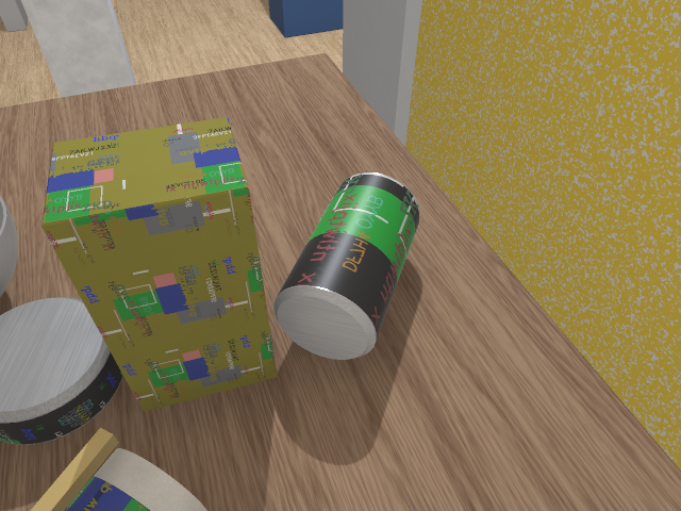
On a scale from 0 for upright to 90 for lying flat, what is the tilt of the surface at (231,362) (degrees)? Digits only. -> 0
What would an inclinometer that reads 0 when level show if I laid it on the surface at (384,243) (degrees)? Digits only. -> 40
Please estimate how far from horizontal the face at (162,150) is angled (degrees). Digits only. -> 0
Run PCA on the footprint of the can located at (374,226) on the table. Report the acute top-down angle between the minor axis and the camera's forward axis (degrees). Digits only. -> 71
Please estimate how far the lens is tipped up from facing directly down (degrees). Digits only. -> 44
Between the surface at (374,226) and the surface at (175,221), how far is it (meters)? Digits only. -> 0.144
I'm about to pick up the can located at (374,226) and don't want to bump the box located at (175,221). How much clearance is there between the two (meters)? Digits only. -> 0.006
